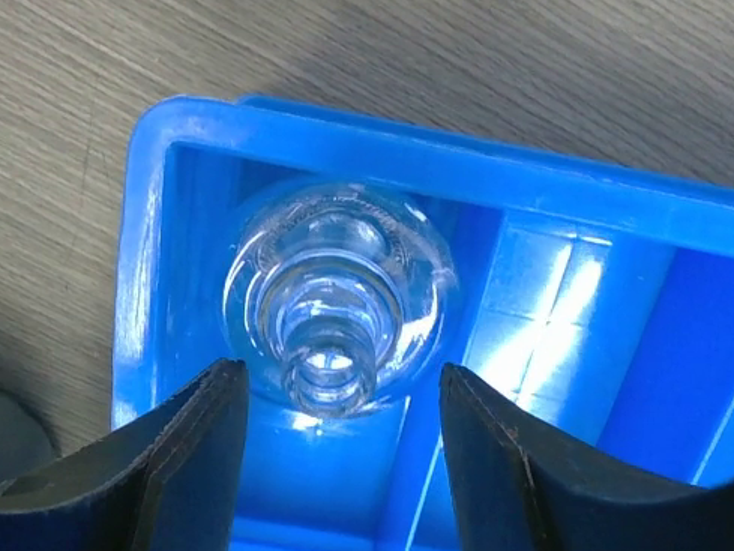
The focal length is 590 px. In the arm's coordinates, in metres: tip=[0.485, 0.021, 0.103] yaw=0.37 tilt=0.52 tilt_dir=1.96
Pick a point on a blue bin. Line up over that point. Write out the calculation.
Blue bin: pixel (649, 311)
Where the gripper would land: (342, 372)
Offset right in the image ≈ 0.117 m
Offset up in the image ≈ -0.013 m (measured in the arm's xy plane; from this camera angle, the point appears above the landing spot)
Image right, in the arm's axes = (cos(yaw), sin(yaw)) = (cos(0.37), sin(0.37)) = (0.932, 0.362)
Image up, in the arm's axes = (-sin(yaw), cos(yaw)) = (-0.362, 0.932)
Move = offset right × image right + offset up × image up = 0.117 × (0.932, 0.362) + (-0.013) × (-0.362, 0.932) = (0.114, 0.030) m
Goal = tip + move = (0.485, 0.021) + (0.114, 0.030) = (0.599, 0.051) m
Length of the move = √(0.114² + 0.030²) = 0.118 m
Lined up before moving (within 0.02 m)? 0.118 ≥ 0.02, so no
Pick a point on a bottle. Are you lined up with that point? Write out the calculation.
Bottle: pixel (342, 281)
Where the gripper would land: (342, 372)
Offset right in the image ≈ 0.000 m
Offset up in the image ≈ 0.022 m
Image right, in the arm's axes = (cos(yaw), sin(yaw)) = (cos(0.37), sin(0.37)) = (0.932, 0.362)
Image up, in the arm's axes = (-sin(yaw), cos(yaw)) = (-0.362, 0.932)
Move = offset right × image right + offset up × image up = 0.000 × (0.932, 0.362) + 0.022 × (-0.362, 0.932) = (-0.008, 0.021) m
Goal = tip + move = (0.485, 0.021) + (-0.008, 0.021) = (0.477, 0.042) m
Length of the move = √((-0.008)² + 0.021²) = 0.022 m
Lined up (within 0.02 m)? 0.022 ≥ 0.02, so no
